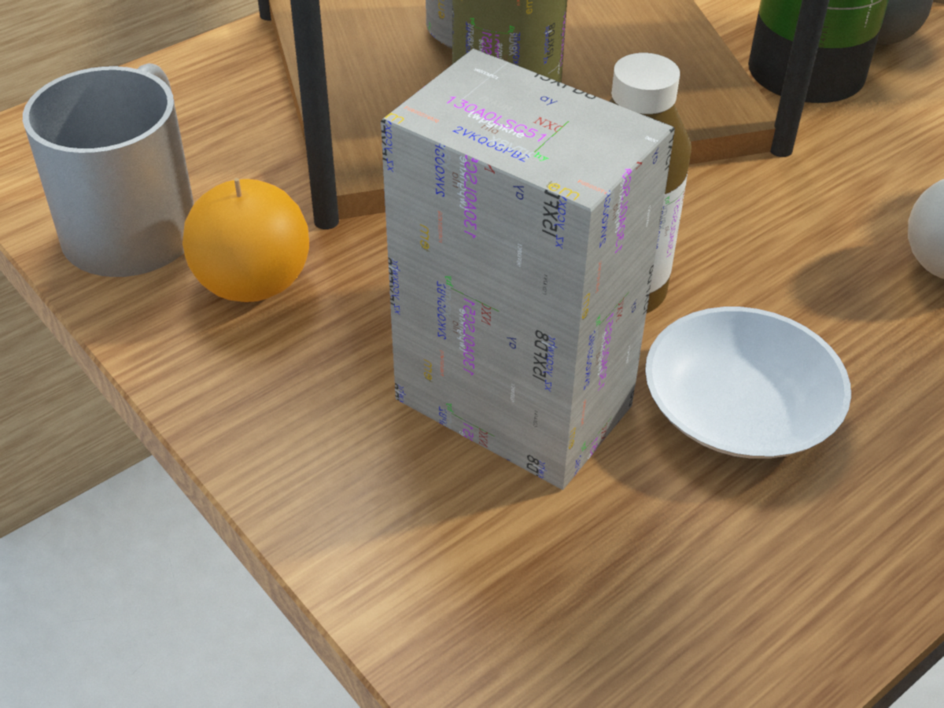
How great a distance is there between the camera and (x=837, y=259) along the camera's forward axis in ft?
2.23

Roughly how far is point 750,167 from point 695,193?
0.143 ft

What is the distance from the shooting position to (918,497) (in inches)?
22.27

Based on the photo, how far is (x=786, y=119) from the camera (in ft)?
2.37

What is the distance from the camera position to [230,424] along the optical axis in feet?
1.94

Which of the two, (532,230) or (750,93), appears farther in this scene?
(750,93)

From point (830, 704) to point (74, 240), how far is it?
435 millimetres

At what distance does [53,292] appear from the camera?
65.5 centimetres

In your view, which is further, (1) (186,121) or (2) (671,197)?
(1) (186,121)

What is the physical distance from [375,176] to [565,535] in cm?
25.3

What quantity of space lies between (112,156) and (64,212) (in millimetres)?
51

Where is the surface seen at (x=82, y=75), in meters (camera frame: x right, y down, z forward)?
(-0.206, -0.147, 0.652)

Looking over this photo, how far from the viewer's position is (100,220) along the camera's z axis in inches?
25.01

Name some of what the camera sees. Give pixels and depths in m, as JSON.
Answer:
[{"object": "box", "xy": [521, 258], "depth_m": 0.486}, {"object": "bowl", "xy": [748, 382], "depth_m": 0.609}]

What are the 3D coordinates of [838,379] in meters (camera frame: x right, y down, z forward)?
(0.175, 0.012, 0.591)

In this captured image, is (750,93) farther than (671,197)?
Yes

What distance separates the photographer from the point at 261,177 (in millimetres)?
724

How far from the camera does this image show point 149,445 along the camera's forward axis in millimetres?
609
